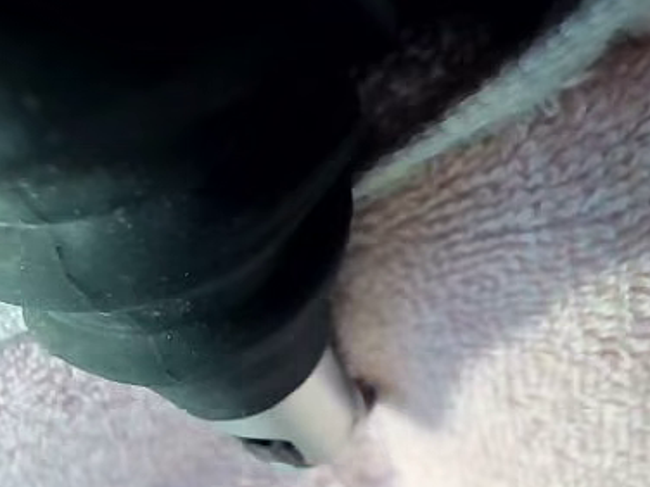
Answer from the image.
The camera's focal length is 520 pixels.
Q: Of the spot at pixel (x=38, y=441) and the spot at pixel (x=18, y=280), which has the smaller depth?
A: the spot at pixel (x=18, y=280)
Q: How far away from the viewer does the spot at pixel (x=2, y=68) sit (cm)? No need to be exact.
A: 4 cm
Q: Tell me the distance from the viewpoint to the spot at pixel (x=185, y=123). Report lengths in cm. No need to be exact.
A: 6 cm
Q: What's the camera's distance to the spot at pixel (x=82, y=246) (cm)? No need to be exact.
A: 6 cm
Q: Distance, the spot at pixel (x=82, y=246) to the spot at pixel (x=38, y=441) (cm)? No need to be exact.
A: 7 cm
